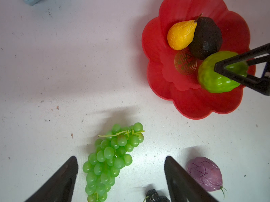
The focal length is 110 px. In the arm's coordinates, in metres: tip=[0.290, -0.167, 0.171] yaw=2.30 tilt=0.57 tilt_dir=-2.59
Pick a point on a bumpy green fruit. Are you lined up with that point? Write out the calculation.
Bumpy green fruit: pixel (212, 79)
Going straight down, the gripper lands at: (111, 135)
Gap right in the picture ≈ 0.189 m
Gap up in the picture ≈ 0.099 m
Picture right, in the arm's axes = (cos(yaw), sin(yaw)) = (cos(2.30), sin(2.30)) = (-0.666, 0.746)
Picture up, in the arm's axes = (-sin(yaw), cos(yaw)) = (-0.746, -0.666)
Move = gap right × picture right + gap up × picture up = 0.189 × (-0.666, 0.746) + 0.099 × (-0.746, -0.666) = (-0.200, 0.075) m
New position = tip + move = (0.290, -0.167) + (-0.200, 0.075) = (0.090, -0.092) m
Distance to move = √((-0.200)² + 0.075²) = 0.214 m
Lined up (within 0.02 m)? 0.214 ≥ 0.02, so no
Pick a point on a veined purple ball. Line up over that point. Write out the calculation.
Veined purple ball: pixel (205, 172)
Going straight down, the gripper lands at: (111, 135)
Gap right in the picture ≈ 0.186 m
Gap up in the picture ≈ -0.072 m
Picture right, in the arm's axes = (cos(yaw), sin(yaw)) = (cos(2.30), sin(2.30)) = (-0.666, 0.746)
Picture up, in the arm's axes = (-sin(yaw), cos(yaw)) = (-0.746, -0.666)
Move = gap right × picture right + gap up × picture up = 0.186 × (-0.666, 0.746) + (-0.072) × (-0.746, -0.666) = (-0.070, 0.187) m
New position = tip + move = (0.290, -0.167) + (-0.070, 0.187) = (0.220, 0.020) m
Distance to move = √((-0.070)² + 0.187²) = 0.200 m
Lined up already (within 0.02 m)? 0.200 ≥ 0.02, so no
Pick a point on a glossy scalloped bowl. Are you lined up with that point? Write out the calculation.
Glossy scalloped bowl: pixel (194, 104)
Going straight down, the gripper lands at: (111, 135)
Gap right in the picture ≈ 0.181 m
Gap up in the picture ≈ 0.054 m
Picture right, in the arm's axes = (cos(yaw), sin(yaw)) = (cos(2.30), sin(2.30)) = (-0.666, 0.746)
Picture up, in the arm's axes = (-sin(yaw), cos(yaw)) = (-0.746, -0.666)
Move = gap right × picture right + gap up × picture up = 0.181 × (-0.666, 0.746) + 0.054 × (-0.746, -0.666) = (-0.161, 0.099) m
New position = tip + move = (0.290, -0.167) + (-0.161, 0.099) = (0.129, -0.068) m
Distance to move = √((-0.161)² + 0.099²) = 0.189 m
Lined up (within 0.02 m)? 0.189 ≥ 0.02, so no
